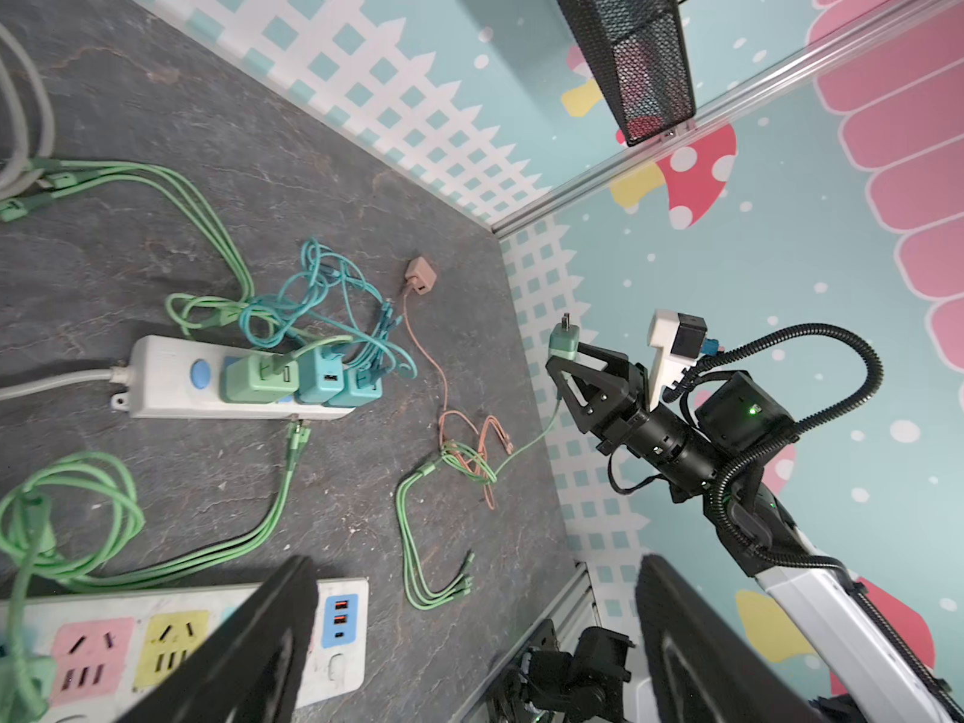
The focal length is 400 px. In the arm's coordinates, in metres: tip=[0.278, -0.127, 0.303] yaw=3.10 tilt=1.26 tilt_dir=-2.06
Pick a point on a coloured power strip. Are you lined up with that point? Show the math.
Coloured power strip: at (118, 641)
Going straight down, the gripper lands at: (82, 611)
Error right in the picture ≈ 0.022 m
Error up in the picture ≈ -0.013 m
Picture right, in the arm's axes = (cos(yaw), sin(yaw)) = (cos(3.10), sin(3.10)) = (-0.999, 0.042)
Picture up, in the arm's axes = (-sin(yaw), cos(yaw)) = (-0.042, -0.999)
Move = error right * picture right + error up * picture up = 0.022 * (-0.999, 0.042) + (-0.013) * (-0.042, -0.999) = (-0.021, 0.014) m
Goal = tip + move = (0.278, -0.127) + (-0.021, 0.014) = (0.257, -0.113) m
Length of the move = sqrt((-0.021)^2 + 0.014^2) = 0.025 m
Lined up (within 0.02 m)? 0.025 >= 0.02, so no
